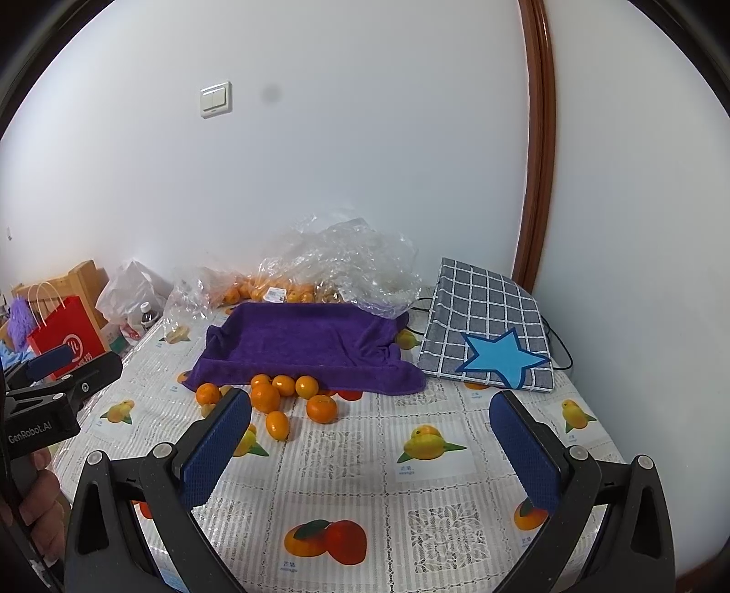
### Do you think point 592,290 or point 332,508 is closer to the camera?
point 332,508

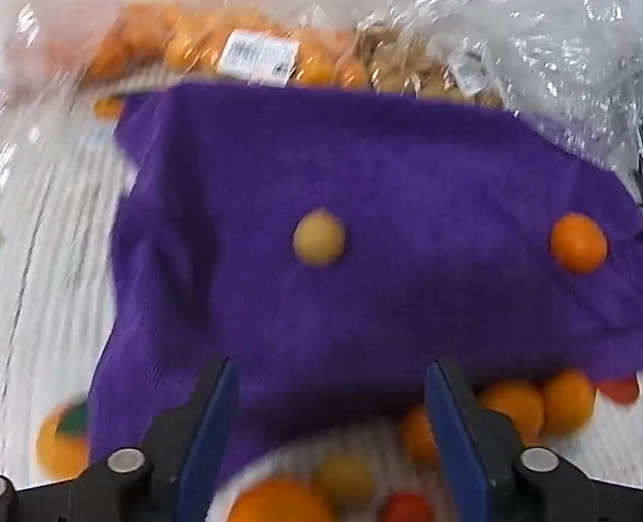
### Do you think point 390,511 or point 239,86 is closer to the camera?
point 390,511

